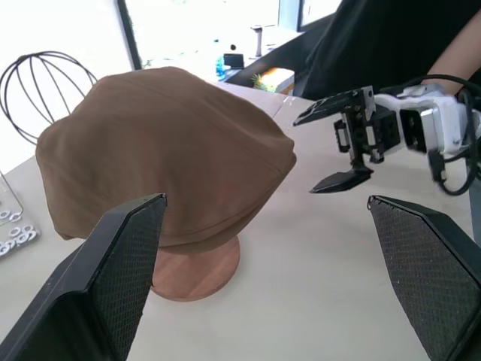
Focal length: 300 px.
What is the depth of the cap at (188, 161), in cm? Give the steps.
Physical span ~ 21.8 cm
Endpoints: (38, 142), (286, 174)
Span in pixels = sqrt((286 - 38)**2 + (174 - 142)**2) = 250 px
Depth = focal length * physical span / span in pixels = 300 * 21.8 / 250 = 26.2 cm
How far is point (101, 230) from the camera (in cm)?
7.0
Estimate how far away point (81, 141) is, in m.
0.239
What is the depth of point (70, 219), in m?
0.256
